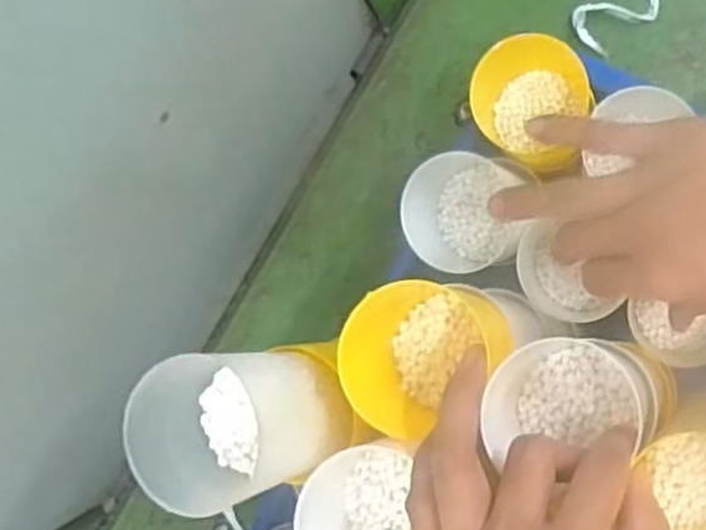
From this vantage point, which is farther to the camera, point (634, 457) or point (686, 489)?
point (686, 489)

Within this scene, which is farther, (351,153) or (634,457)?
(351,153)

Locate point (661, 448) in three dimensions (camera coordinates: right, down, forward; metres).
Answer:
(0.132, 0.079, 0.316)

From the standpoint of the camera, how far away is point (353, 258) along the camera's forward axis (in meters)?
0.604

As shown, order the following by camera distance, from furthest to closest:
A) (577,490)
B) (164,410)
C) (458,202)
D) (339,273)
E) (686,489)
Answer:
1. (339,273)
2. (458,202)
3. (164,410)
4. (686,489)
5. (577,490)

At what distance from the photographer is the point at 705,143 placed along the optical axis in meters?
0.298

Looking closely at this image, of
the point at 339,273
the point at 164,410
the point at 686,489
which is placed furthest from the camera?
the point at 339,273

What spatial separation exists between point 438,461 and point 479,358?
0.149ft

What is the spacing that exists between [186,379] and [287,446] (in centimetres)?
5.5

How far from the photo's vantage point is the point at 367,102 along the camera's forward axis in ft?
1.999

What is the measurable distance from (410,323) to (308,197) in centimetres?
26.5

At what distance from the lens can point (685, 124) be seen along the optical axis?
0.309 meters

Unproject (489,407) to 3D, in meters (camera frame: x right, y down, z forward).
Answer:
(0.054, 0.057, 0.308)

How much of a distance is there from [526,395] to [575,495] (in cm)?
8.4

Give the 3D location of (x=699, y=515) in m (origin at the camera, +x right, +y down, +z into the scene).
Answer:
(0.144, 0.106, 0.303)

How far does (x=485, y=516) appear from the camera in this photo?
0.890ft

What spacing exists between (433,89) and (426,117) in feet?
0.070

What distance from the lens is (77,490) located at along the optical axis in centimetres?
55.0

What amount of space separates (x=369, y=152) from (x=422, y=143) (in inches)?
1.57

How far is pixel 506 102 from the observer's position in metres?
0.467

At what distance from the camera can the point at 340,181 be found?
61.1 centimetres

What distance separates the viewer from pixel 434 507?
0.918 feet

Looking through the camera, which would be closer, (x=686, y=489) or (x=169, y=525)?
(x=686, y=489)
